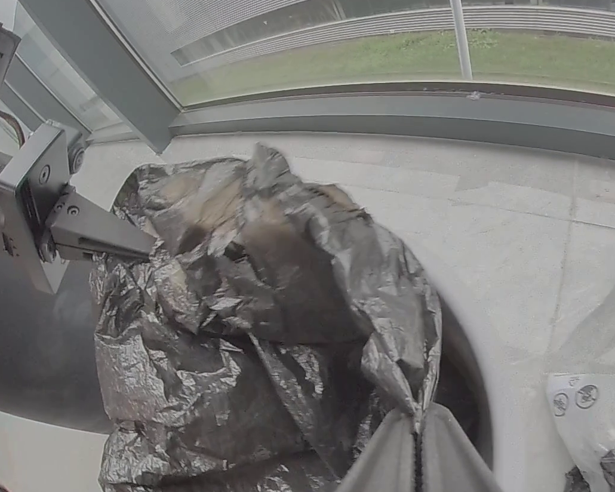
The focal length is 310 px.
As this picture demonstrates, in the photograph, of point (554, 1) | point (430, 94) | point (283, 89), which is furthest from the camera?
point (283, 89)

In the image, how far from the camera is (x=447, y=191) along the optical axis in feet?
1.317

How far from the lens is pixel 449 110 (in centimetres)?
41.9

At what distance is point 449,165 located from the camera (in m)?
0.421

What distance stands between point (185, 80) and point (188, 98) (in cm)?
7.0

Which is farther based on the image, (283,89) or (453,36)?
(283,89)

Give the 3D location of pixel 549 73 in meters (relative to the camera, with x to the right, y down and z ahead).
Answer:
(0.333, -0.261, 0.319)

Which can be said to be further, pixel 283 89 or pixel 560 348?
pixel 283 89

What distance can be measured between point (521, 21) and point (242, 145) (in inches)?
24.27

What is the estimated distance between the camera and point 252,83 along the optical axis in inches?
27.94

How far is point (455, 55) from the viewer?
393 millimetres

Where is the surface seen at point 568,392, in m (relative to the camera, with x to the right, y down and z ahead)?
(0.225, 0.140, 0.196)

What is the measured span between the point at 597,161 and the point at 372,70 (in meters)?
0.412

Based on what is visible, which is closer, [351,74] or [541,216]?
[541,216]

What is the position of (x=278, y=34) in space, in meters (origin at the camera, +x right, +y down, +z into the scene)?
(-0.079, -0.401, 0.545)

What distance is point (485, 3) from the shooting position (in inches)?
11.75

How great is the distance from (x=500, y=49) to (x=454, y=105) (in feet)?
0.370

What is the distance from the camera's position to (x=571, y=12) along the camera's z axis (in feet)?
0.758

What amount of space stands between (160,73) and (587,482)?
1218mm

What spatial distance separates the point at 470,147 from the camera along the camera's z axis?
414 millimetres

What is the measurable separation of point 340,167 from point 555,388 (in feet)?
1.504

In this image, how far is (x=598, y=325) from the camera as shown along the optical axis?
0.224 meters

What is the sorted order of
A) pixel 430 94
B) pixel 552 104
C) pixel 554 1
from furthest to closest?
pixel 430 94, pixel 552 104, pixel 554 1
